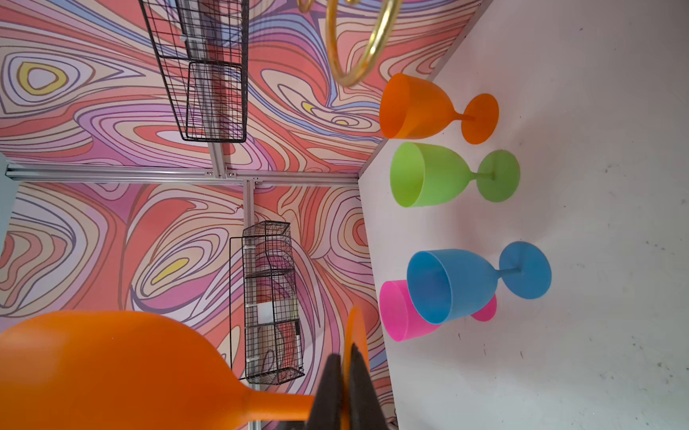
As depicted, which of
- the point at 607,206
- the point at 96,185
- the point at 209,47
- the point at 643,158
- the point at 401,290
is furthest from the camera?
the point at 96,185

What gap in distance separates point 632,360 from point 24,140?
114.7cm

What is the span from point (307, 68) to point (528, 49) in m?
0.384

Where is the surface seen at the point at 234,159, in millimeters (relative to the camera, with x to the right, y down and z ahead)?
(-336, -157, 805)

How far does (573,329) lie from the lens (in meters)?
0.327

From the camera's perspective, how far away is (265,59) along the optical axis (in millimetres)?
522

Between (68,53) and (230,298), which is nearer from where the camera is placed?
(68,53)

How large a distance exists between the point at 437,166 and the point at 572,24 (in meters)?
0.221

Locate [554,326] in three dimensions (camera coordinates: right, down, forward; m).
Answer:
(0.271, 0.135, 0.347)

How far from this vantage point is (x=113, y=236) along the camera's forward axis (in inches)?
28.03

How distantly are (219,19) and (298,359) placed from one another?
722mm

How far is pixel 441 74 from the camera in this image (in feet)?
1.761

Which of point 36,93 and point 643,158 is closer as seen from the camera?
point 643,158

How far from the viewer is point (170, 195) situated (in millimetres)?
790

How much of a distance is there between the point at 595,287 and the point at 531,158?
165 millimetres

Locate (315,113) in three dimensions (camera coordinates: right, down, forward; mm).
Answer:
(-76, -241, 672)

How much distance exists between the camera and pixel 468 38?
0.470m

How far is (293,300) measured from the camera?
0.674 meters

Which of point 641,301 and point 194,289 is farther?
point 194,289

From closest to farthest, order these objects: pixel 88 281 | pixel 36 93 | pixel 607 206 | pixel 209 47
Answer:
pixel 607 206 → pixel 209 47 → pixel 36 93 → pixel 88 281

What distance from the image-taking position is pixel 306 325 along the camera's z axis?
2.606 feet

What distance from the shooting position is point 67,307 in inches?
25.07

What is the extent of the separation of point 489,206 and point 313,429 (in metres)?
0.448
